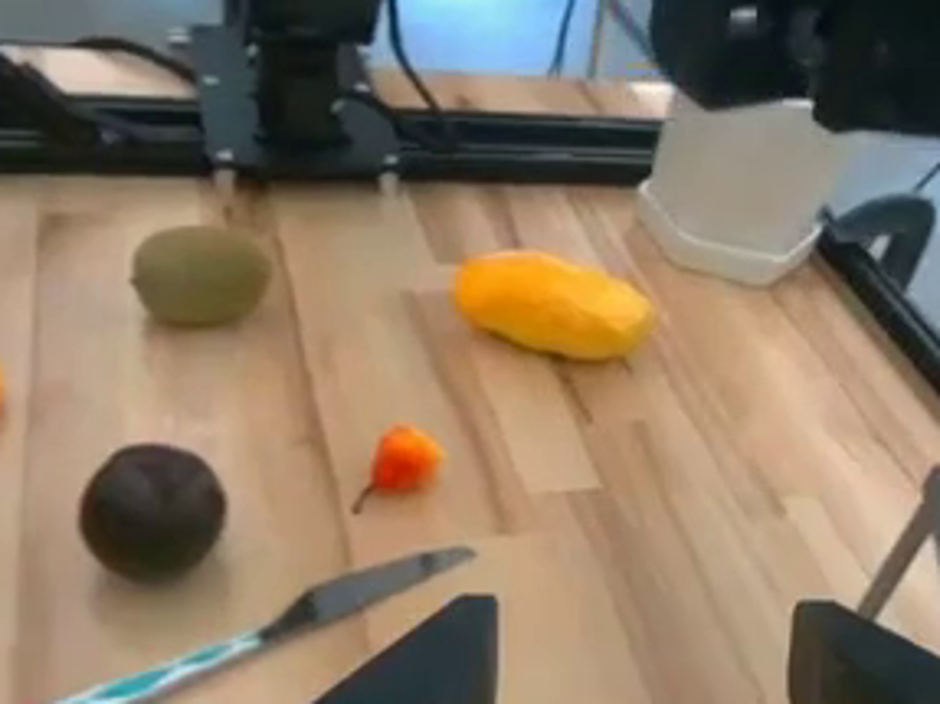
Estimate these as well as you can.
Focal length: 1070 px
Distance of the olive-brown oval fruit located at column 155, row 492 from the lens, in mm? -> 430 mm, roughly.
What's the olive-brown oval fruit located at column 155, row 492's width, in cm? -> Just about 5.6 cm.
